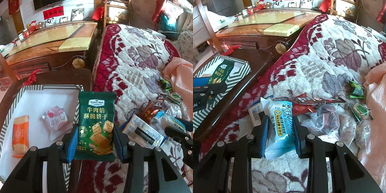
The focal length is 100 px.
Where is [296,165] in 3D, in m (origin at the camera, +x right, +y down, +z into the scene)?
(0.018, 0.136, 0.157)

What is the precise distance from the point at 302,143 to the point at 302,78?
21.7 cm

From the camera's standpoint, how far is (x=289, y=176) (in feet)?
0.477

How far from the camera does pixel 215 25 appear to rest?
0.678 metres

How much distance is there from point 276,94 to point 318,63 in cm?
17.4

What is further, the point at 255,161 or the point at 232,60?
the point at 232,60

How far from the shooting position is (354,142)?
180mm

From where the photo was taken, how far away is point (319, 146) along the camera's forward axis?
0.215 feet

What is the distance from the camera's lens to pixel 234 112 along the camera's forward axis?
9.06 inches

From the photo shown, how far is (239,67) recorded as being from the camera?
29.8 cm

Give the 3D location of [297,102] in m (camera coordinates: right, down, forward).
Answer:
(0.015, 0.011, 0.181)

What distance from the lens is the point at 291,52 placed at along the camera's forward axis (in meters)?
0.363

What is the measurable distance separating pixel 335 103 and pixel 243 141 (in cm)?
19.7

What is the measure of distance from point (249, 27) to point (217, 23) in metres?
0.682

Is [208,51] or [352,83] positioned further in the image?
[208,51]

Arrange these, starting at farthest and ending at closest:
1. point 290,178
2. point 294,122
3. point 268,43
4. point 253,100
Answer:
point 268,43
point 253,100
point 290,178
point 294,122

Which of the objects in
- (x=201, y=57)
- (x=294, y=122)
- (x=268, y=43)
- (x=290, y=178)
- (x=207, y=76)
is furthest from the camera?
(x=201, y=57)

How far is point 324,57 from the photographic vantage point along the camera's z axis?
1.125 feet

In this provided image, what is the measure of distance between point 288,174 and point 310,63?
0.315m

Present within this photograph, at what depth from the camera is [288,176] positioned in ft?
0.476

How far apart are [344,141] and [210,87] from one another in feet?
0.872

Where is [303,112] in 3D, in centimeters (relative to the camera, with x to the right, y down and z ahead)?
(2.7, 3.2, 19.0)

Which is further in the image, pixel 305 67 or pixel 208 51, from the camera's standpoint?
pixel 208 51
